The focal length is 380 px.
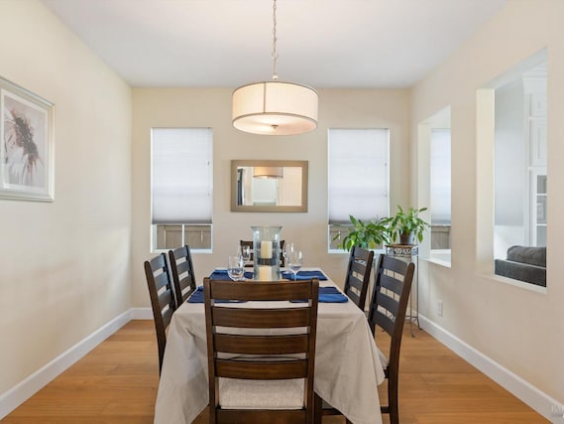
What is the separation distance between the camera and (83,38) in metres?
3.18

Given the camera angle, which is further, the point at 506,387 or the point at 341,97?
the point at 341,97

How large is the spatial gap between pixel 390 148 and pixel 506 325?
238 centimetres

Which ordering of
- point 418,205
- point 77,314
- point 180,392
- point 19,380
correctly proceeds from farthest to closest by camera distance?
point 418,205
point 77,314
point 19,380
point 180,392

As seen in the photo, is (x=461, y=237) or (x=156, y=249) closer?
(x=461, y=237)

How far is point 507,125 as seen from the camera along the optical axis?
500cm

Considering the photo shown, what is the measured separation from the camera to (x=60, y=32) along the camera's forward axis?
2905 mm

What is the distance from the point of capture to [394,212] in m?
4.54

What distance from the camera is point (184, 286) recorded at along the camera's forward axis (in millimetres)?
2674

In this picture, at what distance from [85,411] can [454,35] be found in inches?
152

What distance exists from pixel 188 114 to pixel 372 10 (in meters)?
2.42

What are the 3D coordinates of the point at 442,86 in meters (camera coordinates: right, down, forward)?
(1.55, -1.21, 3.76)

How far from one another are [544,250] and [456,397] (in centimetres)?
130

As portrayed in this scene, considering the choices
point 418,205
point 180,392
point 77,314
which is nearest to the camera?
point 180,392

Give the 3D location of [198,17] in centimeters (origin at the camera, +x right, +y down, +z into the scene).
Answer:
(-63, -145, 284)

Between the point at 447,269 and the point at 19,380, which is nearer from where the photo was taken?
the point at 19,380

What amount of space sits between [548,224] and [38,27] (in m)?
3.59

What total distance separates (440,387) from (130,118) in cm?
403

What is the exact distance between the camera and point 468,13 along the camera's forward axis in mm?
2857

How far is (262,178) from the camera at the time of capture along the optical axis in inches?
176

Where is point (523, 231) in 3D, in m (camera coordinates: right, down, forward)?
(2.93, 0.24, 4.76)

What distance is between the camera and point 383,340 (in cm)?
375

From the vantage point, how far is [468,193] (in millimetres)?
3301
